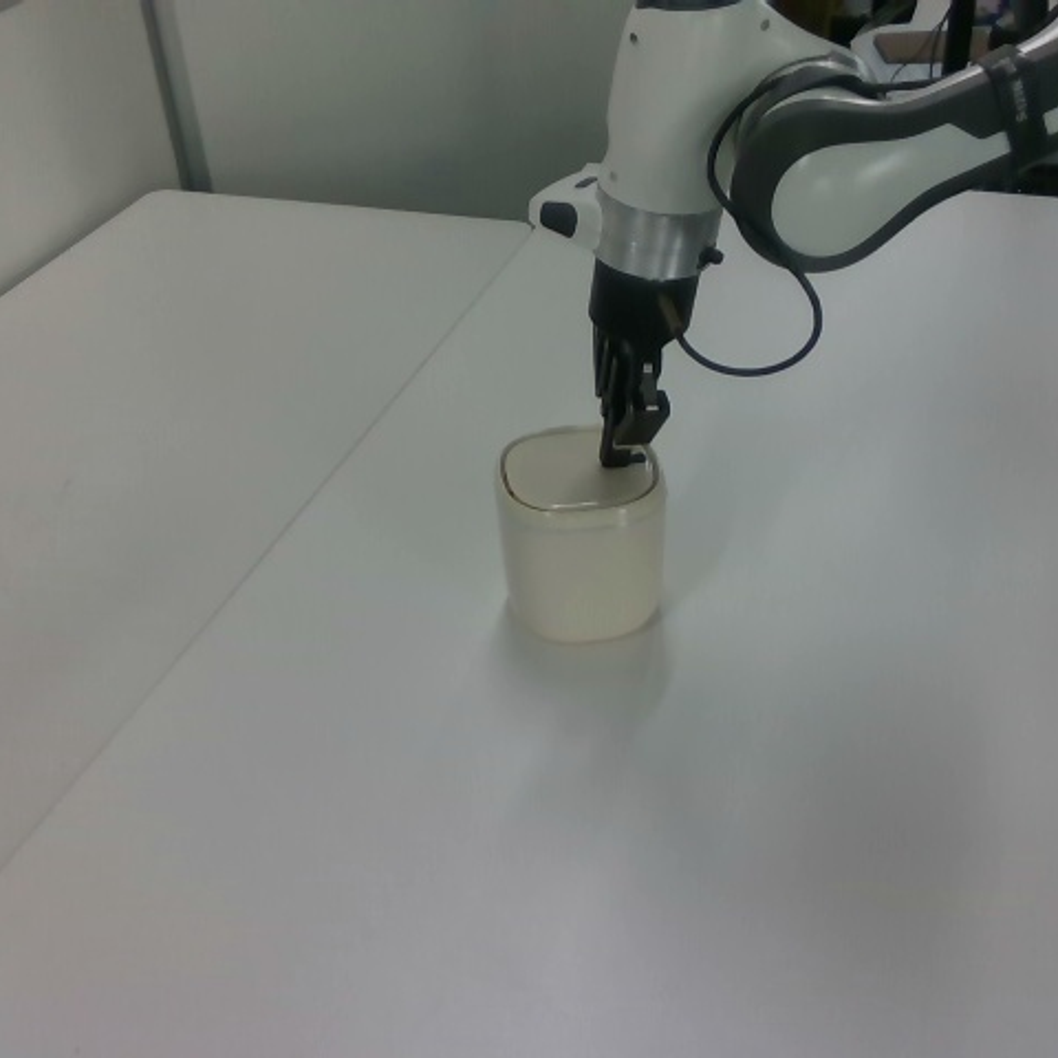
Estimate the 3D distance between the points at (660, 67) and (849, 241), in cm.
16.0
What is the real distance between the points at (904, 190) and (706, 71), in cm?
14.4
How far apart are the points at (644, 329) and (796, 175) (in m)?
0.195
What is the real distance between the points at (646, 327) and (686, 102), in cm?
16.3
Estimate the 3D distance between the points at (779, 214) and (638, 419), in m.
0.216
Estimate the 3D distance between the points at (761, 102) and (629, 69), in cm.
8.4
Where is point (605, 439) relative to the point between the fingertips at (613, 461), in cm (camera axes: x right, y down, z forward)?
-0.8, -1.7, -1.0
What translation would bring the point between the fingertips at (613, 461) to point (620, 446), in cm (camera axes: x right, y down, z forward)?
0.3, -1.0, -3.0
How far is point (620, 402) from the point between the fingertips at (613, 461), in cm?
7.1
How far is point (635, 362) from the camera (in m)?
0.951
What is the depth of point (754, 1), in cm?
82.0
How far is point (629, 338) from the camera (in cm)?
94.1
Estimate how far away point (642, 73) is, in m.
0.827
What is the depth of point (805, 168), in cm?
76.1
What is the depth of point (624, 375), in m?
0.974
